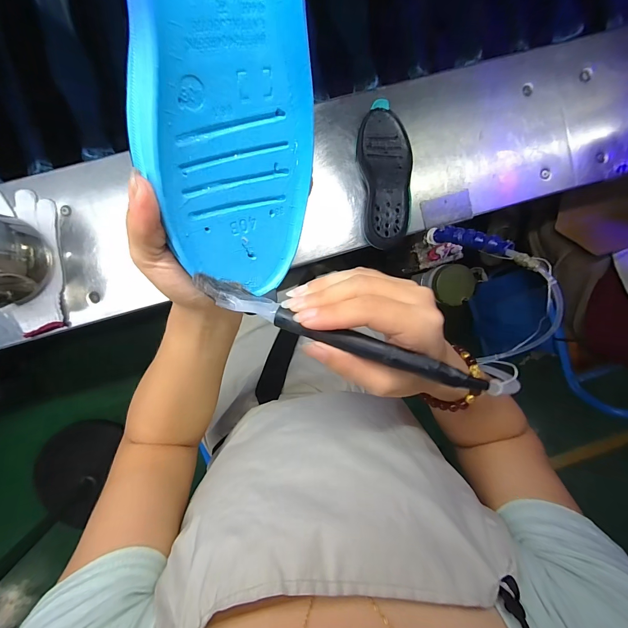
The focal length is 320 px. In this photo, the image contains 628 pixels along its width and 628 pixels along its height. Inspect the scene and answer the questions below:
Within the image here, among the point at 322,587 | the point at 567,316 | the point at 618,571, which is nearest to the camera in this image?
the point at 322,587

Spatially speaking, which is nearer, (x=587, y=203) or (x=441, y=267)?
(x=441, y=267)

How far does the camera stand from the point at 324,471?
213mm

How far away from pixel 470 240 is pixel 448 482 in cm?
34.0

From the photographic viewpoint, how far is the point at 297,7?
0.499ft

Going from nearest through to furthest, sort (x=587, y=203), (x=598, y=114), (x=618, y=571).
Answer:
(x=618, y=571) → (x=598, y=114) → (x=587, y=203)

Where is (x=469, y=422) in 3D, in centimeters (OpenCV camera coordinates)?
(14.7, 10.3, 30.2)

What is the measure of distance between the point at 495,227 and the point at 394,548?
4.834 ft

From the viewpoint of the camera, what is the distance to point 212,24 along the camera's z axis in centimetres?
14.6

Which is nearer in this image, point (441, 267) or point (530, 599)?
point (530, 599)

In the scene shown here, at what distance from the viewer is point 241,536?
175 millimetres

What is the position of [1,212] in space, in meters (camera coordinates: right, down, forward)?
(-0.475, -0.154, 0.485)

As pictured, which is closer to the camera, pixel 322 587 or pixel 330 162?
pixel 322 587

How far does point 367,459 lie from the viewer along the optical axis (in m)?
0.225

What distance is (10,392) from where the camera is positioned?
47.17 inches

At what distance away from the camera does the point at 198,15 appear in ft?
0.461

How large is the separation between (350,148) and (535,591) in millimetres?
552

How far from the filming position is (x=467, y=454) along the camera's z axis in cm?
31.8

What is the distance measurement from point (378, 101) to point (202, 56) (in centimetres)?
42.3

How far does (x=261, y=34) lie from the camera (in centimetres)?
15.9

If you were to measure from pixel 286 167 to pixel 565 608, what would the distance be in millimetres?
288

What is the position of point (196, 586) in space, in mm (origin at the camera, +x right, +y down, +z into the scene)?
(-62, 143, 167)

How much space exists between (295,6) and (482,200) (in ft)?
1.621
